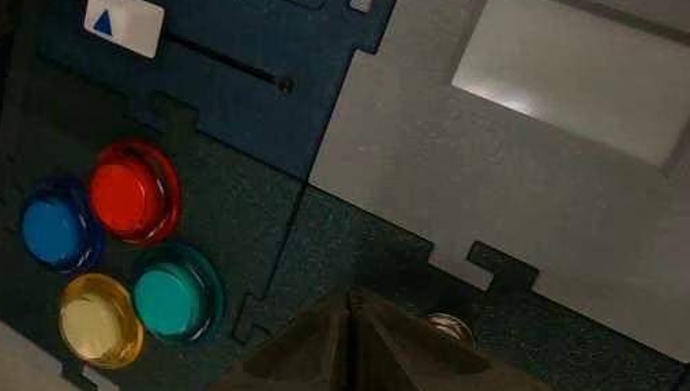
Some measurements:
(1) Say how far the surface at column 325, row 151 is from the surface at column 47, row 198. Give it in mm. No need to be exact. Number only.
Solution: 93
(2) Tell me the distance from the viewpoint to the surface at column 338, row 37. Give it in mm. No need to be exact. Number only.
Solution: 145
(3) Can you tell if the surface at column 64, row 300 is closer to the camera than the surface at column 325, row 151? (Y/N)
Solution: N.
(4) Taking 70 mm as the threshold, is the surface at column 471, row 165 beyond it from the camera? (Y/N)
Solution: Y.
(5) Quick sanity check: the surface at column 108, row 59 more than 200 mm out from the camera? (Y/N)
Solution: N.
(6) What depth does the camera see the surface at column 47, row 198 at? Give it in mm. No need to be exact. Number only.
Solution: 178
